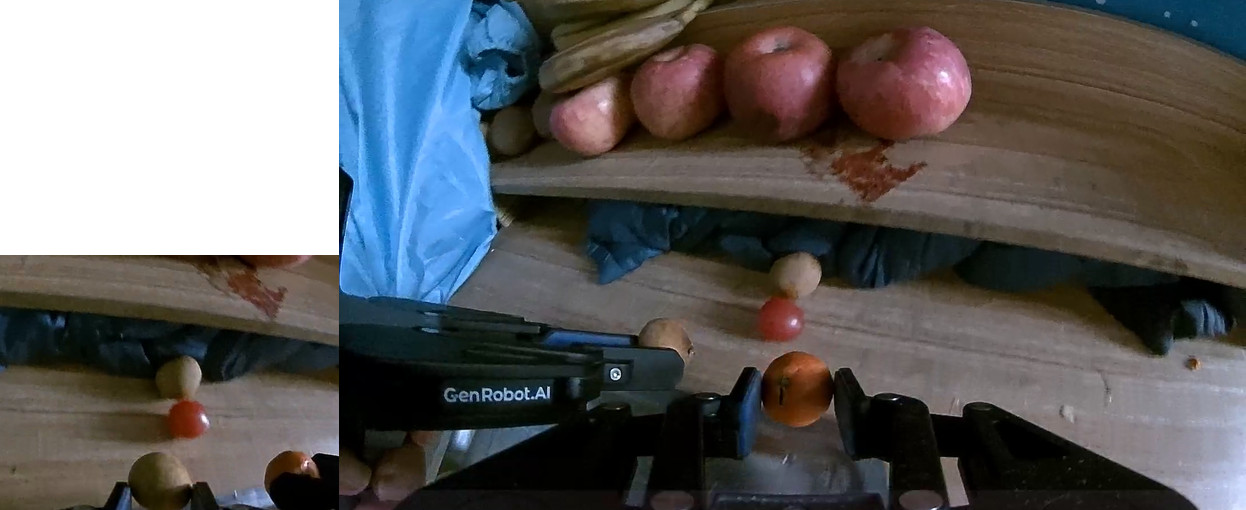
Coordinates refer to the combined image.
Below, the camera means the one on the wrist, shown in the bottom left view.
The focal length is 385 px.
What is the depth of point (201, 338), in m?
0.247
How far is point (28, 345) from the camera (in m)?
0.204
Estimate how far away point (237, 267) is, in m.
0.245
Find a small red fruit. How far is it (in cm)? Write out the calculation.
Location: (187, 419)
Edge pixels: (180, 400), (192, 438)
Size in pixels = √((192 − 180)² + (438 − 400)²) = 40 px
Actual size ≈ 2.4 cm
Distance from the camera = focal length × actual size ÷ size in pixels = 385 × 2.4 ÷ 40 = 23.1 cm
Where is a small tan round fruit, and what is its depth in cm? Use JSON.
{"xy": [158, 482], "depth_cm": 15.2}
